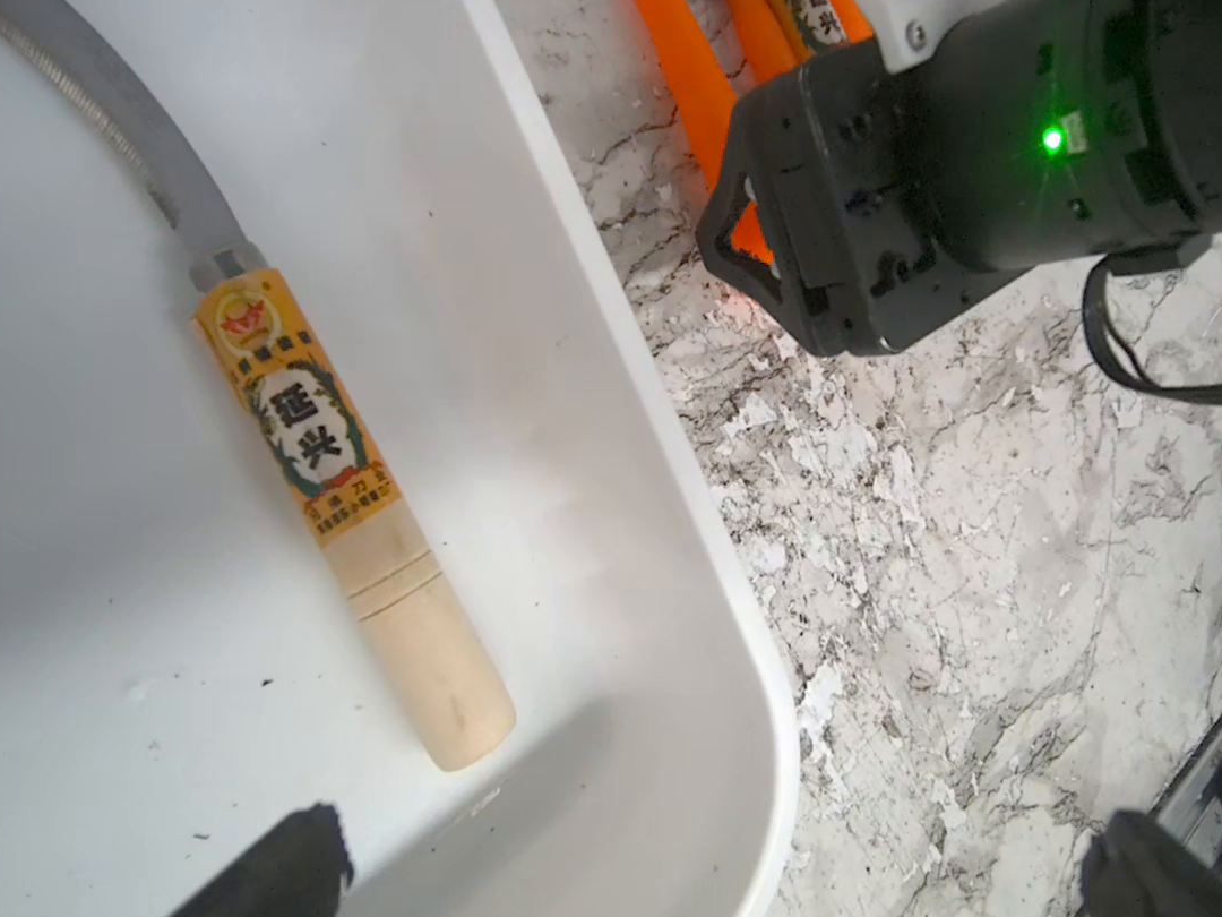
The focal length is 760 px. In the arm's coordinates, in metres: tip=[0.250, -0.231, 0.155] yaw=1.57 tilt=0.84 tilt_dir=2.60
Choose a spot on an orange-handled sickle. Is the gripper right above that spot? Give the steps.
Orange-handled sickle: at (695, 75)
Going straight down, the gripper lands at: (472, 713)
Gap right in the image ≈ 0.068 m
Gap up in the image ≈ 0.199 m
Image right, in the arm's axes = (cos(yaw), sin(yaw)) = (cos(1.57), sin(1.57)) = (0.001, 1.000)
Image up, in the arm's axes = (-sin(yaw), cos(yaw)) = (-1.000, 0.001)
Move = gap right × image right + gap up × image up = 0.068 × (0.001, 1.000) + 0.199 × (-1.000, 0.001) = (-0.199, 0.068) m
New position = tip + move = (0.250, -0.231) + (-0.199, 0.068) = (0.051, -0.163) m
Distance to move = √((-0.199)² + 0.068²) = 0.210 m
Lined up (within 0.02 m)? 0.210 ≥ 0.02, so no
